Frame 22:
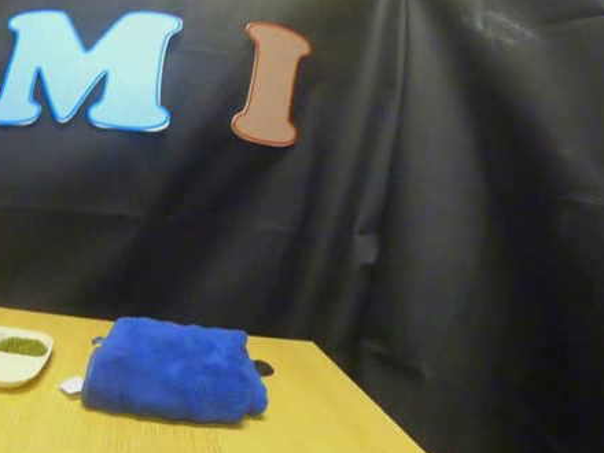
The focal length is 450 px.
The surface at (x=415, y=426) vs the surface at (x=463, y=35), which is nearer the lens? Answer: The surface at (x=415, y=426).
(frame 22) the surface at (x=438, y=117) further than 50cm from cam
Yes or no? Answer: Yes.
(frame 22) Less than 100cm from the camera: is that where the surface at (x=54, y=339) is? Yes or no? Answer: Yes.
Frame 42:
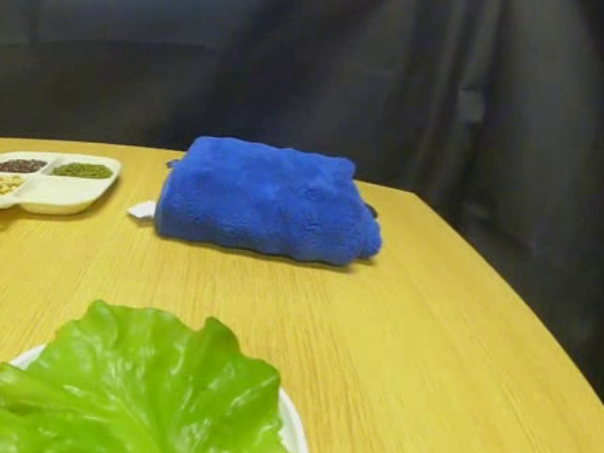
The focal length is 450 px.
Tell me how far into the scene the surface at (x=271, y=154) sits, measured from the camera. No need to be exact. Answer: 45cm.
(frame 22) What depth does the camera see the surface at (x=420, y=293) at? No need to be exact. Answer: 81cm.
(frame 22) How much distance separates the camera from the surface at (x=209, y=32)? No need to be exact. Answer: 85cm.
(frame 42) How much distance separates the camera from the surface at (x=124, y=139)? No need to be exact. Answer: 73cm.
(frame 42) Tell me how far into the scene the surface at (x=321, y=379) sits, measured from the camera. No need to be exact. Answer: 25cm.
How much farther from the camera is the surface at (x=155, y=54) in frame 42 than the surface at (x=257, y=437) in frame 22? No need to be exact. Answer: 29cm.
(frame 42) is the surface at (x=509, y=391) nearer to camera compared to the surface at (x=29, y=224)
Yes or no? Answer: Yes.
